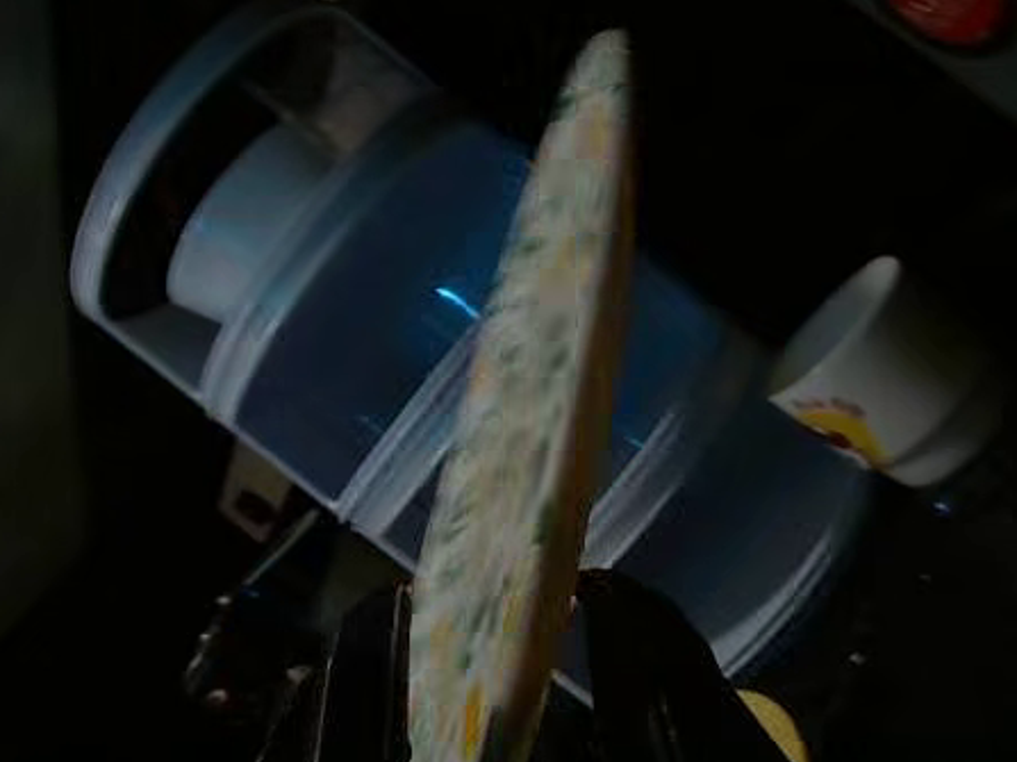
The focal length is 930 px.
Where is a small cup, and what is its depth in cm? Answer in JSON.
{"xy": [881, 371], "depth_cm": 41.0}
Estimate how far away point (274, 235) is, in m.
0.454
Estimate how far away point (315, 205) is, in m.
0.448
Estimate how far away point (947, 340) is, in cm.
42.0
